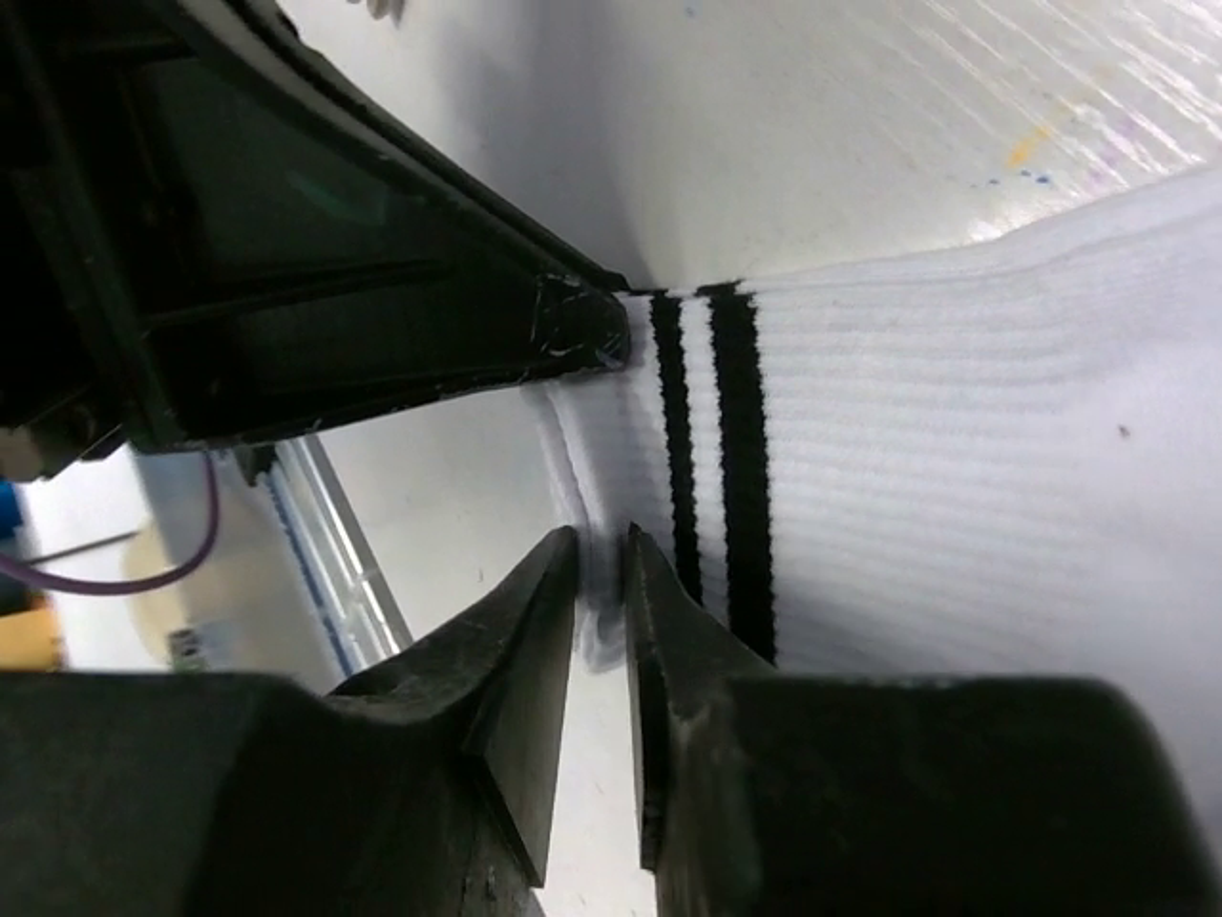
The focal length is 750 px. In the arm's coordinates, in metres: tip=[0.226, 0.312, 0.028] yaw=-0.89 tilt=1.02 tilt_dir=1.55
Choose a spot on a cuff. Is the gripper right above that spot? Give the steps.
Cuff: at (716, 461)
Spot straight below the gripper: (663, 527)
Error right in the picture ≈ 0.014 m
Error up in the picture ≈ 0.018 m
Picture right, in the arm's axes = (cos(yaw), sin(yaw)) = (cos(-0.89), sin(-0.89)) = (0.629, -0.777)
Picture up, in the arm's axes = (-sin(yaw), cos(yaw)) = (0.777, 0.629)
Move = error right × picture right + error up × picture up = 0.014 × (0.629, -0.777) + 0.018 × (0.777, 0.629) = (0.023, 0.000) m
Goal = tip + move = (0.226, 0.312) + (0.023, 0.000) = (0.249, 0.312) m
Length of the move = √(0.023² + 0.000²) = 0.023 m
Lined up (within 0.02 m)? 0.023 ≥ 0.02, so no
